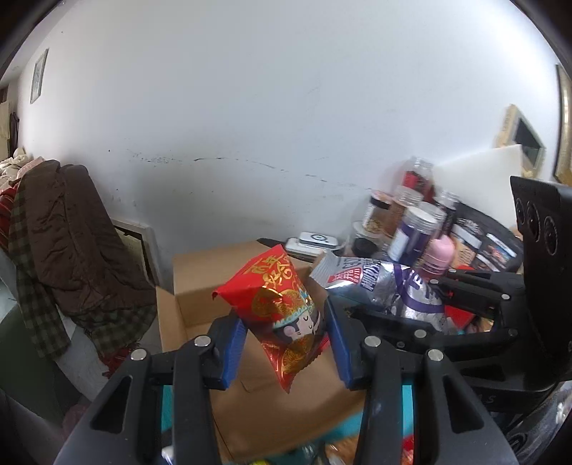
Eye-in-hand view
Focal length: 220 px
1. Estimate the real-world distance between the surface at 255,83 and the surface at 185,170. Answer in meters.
0.311 m.
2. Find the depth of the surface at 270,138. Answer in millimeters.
481 mm.
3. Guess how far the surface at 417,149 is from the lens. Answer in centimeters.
41.5 cm.
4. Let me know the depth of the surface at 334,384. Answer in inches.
11.0 in.
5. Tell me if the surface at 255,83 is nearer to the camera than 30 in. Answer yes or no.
Yes.
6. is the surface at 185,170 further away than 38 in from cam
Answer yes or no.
No.
